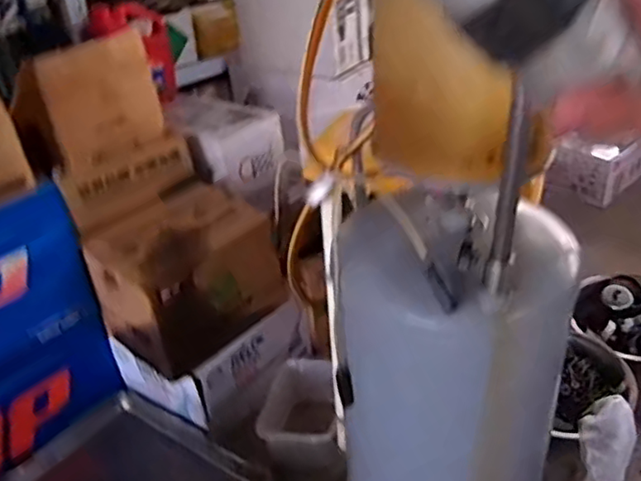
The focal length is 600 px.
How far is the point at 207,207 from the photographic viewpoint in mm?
1458

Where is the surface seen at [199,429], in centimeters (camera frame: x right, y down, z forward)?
(-26.1, 42.5, 145.1)

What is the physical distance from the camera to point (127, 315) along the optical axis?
4.446 ft

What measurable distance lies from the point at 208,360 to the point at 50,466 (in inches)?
16.10

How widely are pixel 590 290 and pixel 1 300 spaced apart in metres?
1.442

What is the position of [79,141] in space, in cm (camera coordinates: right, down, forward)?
(-50.9, -21.7, 140.7)

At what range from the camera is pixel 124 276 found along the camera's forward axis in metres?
1.248

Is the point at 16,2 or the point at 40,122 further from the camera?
the point at 16,2

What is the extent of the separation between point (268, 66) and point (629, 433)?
1709mm

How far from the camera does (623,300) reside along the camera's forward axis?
1651 millimetres

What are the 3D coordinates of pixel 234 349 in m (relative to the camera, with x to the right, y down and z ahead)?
(-0.184, 0.244, 1.420)

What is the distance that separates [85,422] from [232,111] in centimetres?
87.7

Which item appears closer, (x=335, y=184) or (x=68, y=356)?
(x=335, y=184)

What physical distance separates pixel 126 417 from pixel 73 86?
29.22 inches

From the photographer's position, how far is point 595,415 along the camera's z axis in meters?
1.284

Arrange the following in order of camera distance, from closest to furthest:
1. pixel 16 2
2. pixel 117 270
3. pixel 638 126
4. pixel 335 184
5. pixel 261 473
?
pixel 638 126 → pixel 335 184 → pixel 117 270 → pixel 261 473 → pixel 16 2

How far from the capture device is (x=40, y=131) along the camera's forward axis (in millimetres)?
1340

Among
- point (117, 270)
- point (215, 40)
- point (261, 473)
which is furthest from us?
point (215, 40)

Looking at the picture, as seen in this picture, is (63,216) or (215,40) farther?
(215,40)

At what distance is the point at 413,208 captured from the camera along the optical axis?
87.0cm

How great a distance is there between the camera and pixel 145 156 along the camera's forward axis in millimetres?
1517

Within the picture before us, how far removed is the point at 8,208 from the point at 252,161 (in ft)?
1.973

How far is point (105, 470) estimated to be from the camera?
4.804ft
